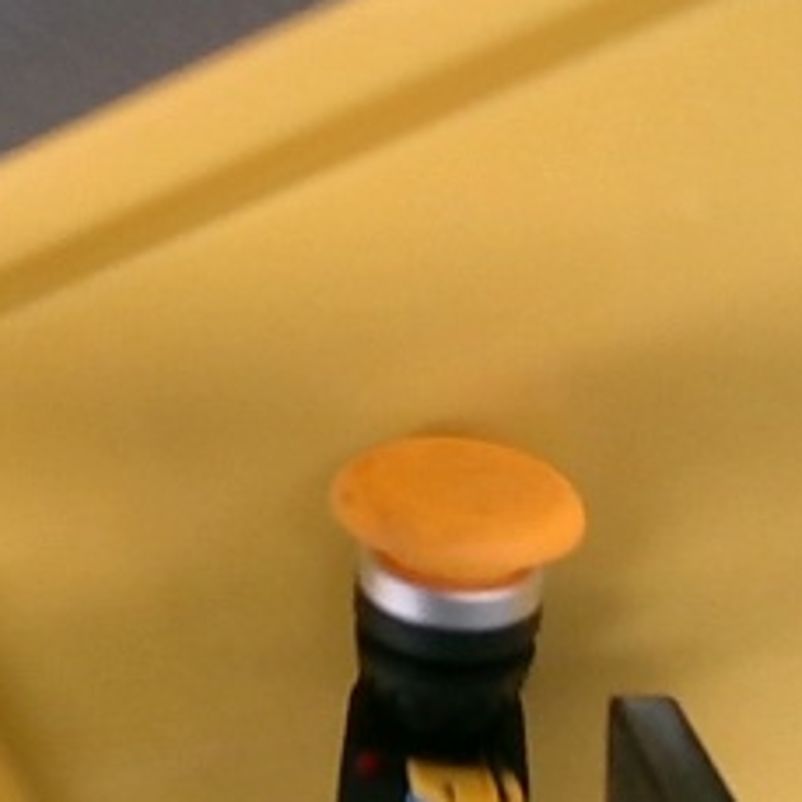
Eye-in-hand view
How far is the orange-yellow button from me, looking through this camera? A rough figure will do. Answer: The depth is 207 mm.
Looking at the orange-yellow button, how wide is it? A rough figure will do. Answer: 38 mm
